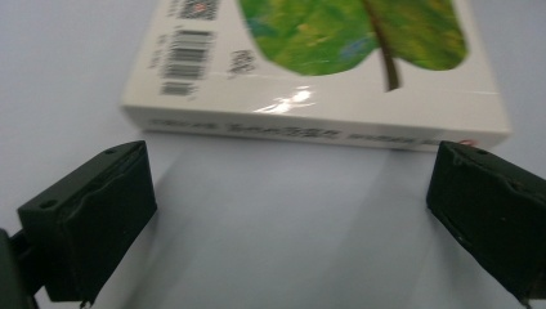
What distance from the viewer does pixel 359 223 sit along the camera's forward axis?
0.313ft

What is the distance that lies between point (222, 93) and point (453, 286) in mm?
98

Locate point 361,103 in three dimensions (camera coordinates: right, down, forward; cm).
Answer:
(3.0, -1.7, 9.5)

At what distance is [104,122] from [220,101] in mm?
51

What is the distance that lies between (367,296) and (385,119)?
57 mm

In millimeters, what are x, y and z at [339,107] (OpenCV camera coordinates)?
(22, -16, 94)

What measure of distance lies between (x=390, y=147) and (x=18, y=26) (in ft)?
0.569

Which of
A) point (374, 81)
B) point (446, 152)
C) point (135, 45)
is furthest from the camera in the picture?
point (135, 45)

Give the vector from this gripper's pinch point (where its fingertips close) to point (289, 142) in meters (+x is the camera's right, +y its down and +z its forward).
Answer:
(-0.004, -0.007, -0.005)

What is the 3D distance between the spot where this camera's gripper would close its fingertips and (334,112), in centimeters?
2.6

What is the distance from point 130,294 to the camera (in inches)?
3.40

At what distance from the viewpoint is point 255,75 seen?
0.099 metres

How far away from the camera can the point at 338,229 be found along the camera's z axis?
0.310 ft

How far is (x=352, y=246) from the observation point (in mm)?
92

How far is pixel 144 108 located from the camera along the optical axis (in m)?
0.095

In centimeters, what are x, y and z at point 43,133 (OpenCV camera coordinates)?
(-8.9, -0.8, 10.8)

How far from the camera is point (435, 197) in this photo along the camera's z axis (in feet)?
0.272

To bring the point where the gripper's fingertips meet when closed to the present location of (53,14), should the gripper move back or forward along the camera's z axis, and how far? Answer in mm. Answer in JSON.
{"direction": "forward", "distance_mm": 21}

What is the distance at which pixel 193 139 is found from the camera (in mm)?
107

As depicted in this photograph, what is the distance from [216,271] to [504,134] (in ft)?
0.345

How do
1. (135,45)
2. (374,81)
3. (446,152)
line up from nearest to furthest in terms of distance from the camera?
(446,152), (374,81), (135,45)

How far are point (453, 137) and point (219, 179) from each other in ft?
0.273

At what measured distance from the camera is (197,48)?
4.08 inches

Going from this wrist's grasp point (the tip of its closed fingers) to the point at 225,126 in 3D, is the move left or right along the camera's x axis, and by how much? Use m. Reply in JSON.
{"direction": "left", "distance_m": 0.027}

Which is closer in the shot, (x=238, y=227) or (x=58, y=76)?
(x=238, y=227)

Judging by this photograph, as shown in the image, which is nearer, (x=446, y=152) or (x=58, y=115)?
(x=446, y=152)
